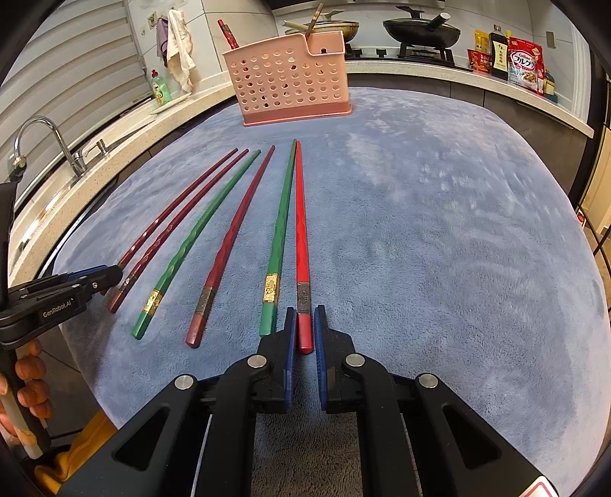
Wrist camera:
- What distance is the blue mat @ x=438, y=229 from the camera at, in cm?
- approximately 14.5 centimetres
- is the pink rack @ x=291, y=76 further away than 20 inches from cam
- no
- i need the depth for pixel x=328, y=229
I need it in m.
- approximately 0.163 metres
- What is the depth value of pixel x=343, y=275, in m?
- approximately 0.137 metres
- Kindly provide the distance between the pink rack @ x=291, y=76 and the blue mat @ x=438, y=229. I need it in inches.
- approximately 11.8 inches
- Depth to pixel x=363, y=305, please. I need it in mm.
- approximately 123 millimetres
